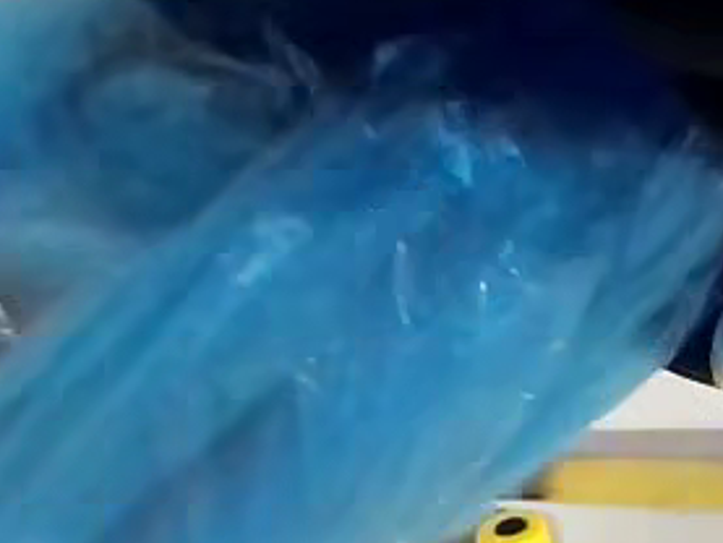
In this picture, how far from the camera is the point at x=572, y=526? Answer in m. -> 0.441 m
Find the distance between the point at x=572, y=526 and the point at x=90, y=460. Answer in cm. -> 40.4 cm
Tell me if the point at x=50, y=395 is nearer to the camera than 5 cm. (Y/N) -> N
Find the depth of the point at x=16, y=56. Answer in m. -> 0.113 m
